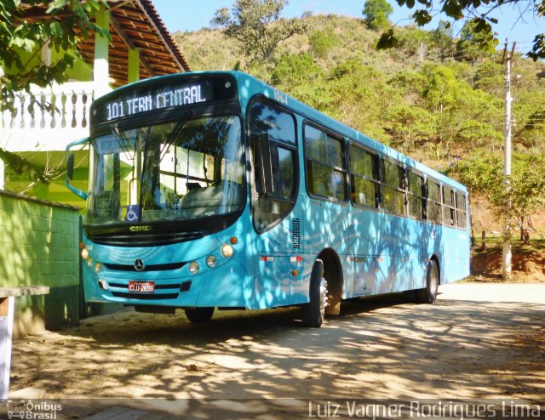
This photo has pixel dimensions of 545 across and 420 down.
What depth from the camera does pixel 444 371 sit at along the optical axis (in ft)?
19.9

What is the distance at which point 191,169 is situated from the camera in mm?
7020

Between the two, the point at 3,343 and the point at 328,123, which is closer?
the point at 3,343

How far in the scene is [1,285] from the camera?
7.30 meters

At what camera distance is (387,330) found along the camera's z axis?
902 cm

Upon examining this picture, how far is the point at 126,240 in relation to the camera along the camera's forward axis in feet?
23.7

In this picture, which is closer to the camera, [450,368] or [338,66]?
[450,368]

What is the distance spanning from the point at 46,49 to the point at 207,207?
10574mm

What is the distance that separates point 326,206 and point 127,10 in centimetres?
827

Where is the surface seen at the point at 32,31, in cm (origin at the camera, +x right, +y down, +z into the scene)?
(-227, -169, 573)

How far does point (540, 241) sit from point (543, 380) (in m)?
27.2

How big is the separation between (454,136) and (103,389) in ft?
187

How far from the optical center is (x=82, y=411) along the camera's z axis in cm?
431

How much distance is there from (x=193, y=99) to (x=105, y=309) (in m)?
5.18

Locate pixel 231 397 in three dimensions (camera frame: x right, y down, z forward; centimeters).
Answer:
(-33, 151, 486)

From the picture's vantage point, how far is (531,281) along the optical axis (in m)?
25.0

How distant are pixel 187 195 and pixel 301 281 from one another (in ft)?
6.88

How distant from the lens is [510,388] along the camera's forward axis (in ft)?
17.3

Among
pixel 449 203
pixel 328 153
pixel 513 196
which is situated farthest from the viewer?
pixel 513 196

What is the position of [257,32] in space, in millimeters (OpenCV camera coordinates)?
(-1667, -19861, 67688)

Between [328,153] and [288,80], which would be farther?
[288,80]

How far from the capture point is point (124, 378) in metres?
5.43

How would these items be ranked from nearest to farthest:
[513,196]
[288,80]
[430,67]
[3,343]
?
[3,343], [513,196], [288,80], [430,67]
